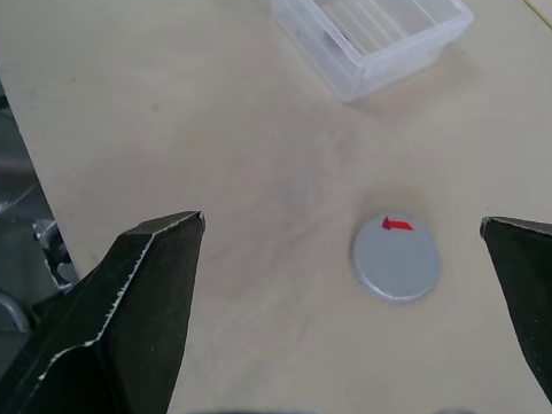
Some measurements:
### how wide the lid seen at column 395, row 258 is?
About 0.050 metres.

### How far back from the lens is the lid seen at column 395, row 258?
About 0.251 metres.

